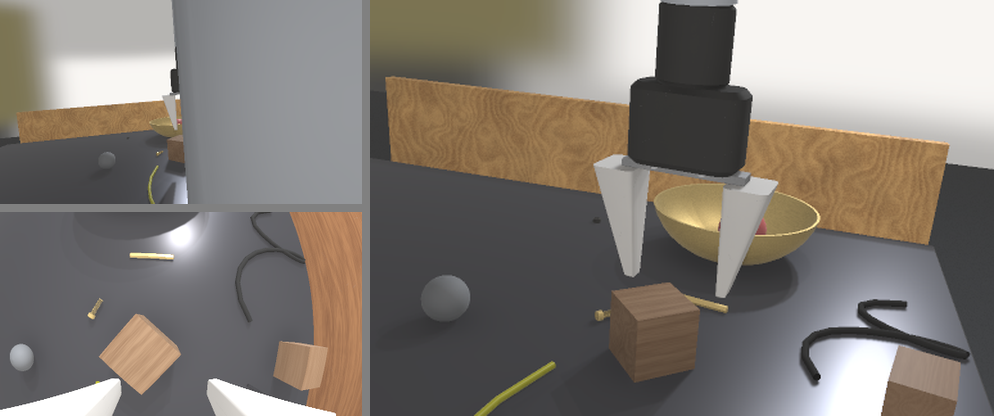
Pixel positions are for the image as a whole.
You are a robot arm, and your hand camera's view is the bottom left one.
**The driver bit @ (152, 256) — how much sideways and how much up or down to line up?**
left 0.6 inches; up 4.9 inches

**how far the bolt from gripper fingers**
5.0 inches

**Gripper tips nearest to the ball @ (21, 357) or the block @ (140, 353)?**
the block

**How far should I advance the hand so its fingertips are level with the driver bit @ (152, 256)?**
3.0 inches

